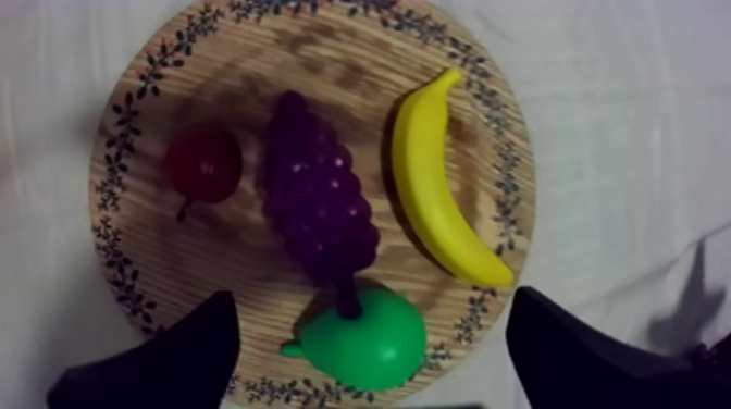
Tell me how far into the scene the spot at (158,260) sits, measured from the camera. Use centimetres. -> 26.4 cm
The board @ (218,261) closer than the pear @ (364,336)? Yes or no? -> no
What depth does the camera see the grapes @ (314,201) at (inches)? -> 9.0 in
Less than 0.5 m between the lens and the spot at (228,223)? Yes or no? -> yes
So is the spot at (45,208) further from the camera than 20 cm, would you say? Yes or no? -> yes
